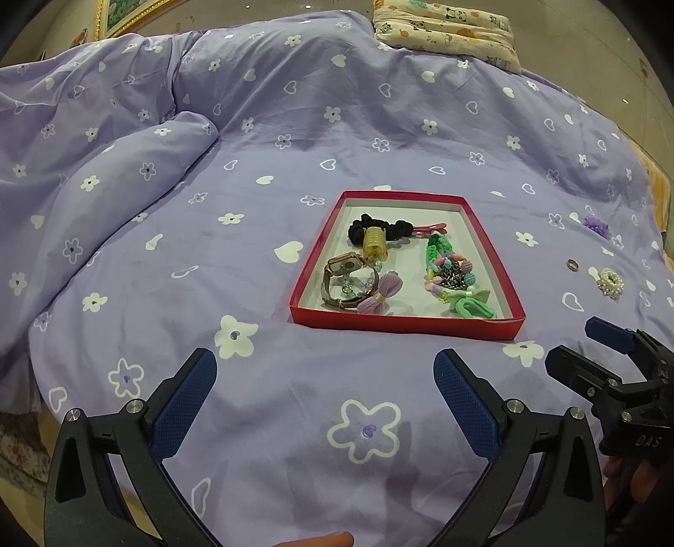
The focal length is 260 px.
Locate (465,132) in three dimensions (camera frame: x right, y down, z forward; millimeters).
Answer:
(352, -364, 510)

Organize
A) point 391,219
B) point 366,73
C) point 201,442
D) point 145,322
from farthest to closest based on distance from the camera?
point 366,73, point 391,219, point 145,322, point 201,442

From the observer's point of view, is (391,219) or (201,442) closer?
(201,442)

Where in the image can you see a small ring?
(571, 264)

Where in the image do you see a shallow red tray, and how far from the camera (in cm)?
(497, 269), 23.9 cm

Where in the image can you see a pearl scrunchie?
(610, 283)

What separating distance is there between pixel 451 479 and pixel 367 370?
0.093 m

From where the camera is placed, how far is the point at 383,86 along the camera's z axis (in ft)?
1.603

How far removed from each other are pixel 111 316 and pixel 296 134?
1.794 feet

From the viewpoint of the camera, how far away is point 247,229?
0.372 meters

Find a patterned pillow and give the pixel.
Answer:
[446, 30]

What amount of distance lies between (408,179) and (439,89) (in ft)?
0.998

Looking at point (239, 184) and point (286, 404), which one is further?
point (239, 184)

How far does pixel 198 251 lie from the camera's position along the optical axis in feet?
1.088

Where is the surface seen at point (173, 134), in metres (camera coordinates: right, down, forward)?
(-0.377, -0.354, 0.496)

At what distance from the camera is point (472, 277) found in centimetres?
23.9

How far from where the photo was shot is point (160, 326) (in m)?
0.227

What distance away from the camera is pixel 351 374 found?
162 mm

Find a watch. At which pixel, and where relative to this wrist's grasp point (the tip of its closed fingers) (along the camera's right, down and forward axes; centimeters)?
(347, 279), offset (2.4, -3.2, 14.8)

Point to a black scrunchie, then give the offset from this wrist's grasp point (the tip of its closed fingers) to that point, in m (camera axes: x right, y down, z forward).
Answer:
(357, 232), offset (0.041, -0.092, 0.198)

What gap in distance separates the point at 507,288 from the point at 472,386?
0.190 m

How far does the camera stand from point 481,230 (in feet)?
0.969

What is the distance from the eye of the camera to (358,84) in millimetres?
494
